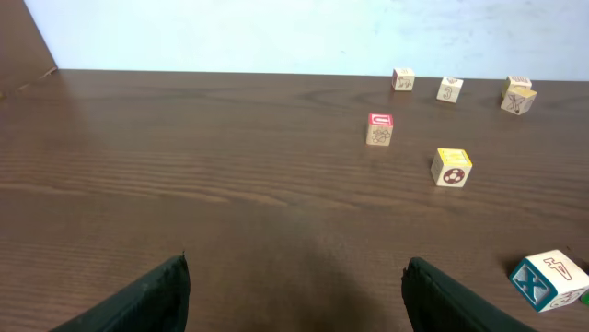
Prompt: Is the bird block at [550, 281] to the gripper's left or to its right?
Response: Right.

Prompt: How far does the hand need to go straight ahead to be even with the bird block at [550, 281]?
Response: ~3.1 in.

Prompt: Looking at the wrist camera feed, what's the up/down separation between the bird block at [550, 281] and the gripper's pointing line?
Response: 3.5 in down.

